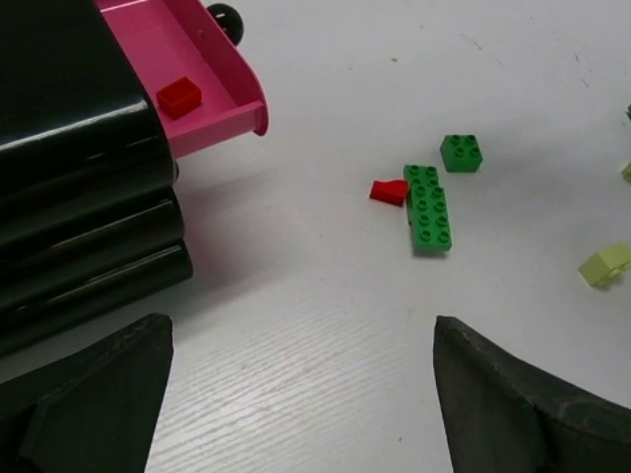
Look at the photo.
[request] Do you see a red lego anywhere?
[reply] Yes
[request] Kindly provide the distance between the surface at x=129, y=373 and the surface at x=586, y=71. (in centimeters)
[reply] 67.6 centimeters
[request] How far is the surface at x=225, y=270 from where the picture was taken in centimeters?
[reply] 43.6 centimeters
